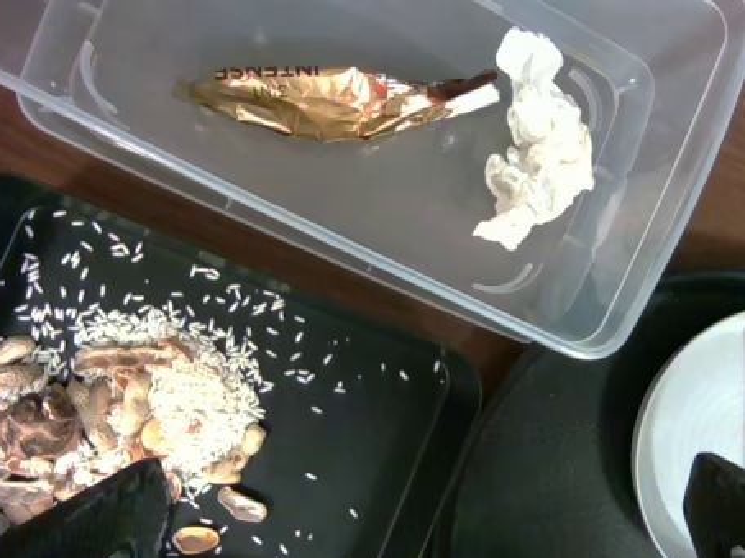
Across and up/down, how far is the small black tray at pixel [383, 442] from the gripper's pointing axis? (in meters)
left: 0.029m, down: 0.142m

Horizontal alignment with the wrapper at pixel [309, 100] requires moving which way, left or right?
left

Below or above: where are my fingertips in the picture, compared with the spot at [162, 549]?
above

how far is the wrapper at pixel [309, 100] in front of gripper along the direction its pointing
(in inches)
roughly 8.9in

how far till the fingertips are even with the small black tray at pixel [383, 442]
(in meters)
roughly 0.173m

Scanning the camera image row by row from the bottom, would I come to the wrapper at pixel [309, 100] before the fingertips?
no

